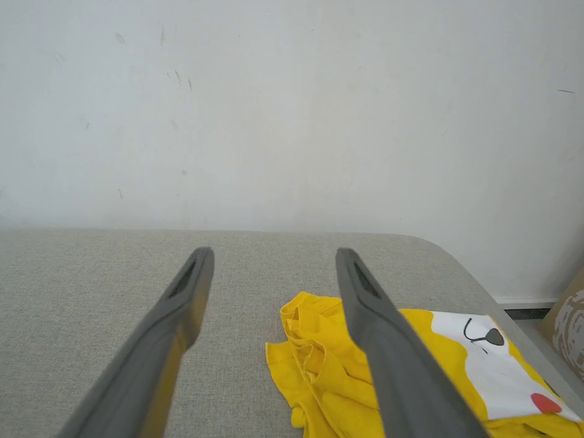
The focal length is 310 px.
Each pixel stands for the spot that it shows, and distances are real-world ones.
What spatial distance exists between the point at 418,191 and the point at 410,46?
26.2cm

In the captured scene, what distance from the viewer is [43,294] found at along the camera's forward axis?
31.1 centimetres

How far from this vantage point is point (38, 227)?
1.887ft

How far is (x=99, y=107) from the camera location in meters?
0.478

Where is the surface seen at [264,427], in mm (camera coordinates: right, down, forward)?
(-21, 157, 228)

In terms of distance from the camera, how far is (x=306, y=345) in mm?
259

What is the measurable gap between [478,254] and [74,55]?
0.866m

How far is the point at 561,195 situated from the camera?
0.654 meters

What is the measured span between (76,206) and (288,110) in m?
0.437

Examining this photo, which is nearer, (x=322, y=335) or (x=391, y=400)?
(x=391, y=400)

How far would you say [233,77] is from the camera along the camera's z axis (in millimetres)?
477

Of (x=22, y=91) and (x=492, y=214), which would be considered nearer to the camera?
(x=22, y=91)

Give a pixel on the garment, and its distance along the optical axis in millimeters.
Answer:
(315, 369), 235 millimeters

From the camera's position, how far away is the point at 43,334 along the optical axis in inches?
10.63

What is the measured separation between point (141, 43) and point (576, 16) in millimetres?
676

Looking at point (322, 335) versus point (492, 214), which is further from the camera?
point (492, 214)

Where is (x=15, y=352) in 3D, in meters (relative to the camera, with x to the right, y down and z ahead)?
(-0.244, 0.118, 0.252)

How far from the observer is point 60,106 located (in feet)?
1.544
